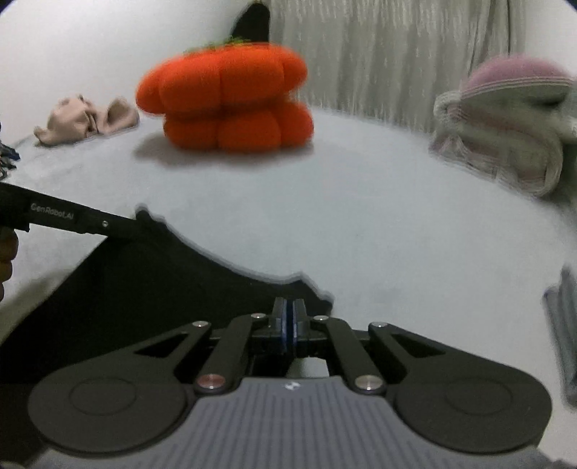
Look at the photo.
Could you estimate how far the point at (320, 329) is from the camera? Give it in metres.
0.096 m.
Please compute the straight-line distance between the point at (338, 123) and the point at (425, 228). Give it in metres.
0.839 m.
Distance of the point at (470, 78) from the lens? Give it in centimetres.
60.9 cm.
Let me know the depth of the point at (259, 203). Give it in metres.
0.359 m.
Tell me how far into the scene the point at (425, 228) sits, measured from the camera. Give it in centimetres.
35.0 cm.
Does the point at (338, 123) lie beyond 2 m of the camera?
No.
